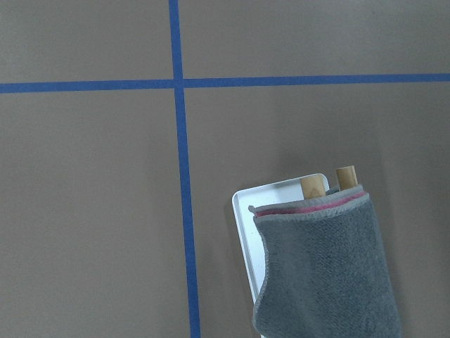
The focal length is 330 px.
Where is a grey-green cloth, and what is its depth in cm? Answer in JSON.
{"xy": [327, 289], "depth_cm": 21.7}
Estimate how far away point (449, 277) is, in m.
0.370
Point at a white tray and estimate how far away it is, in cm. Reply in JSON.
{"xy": [282, 191], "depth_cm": 35.1}
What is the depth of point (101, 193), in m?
0.326
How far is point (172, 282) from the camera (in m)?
0.327
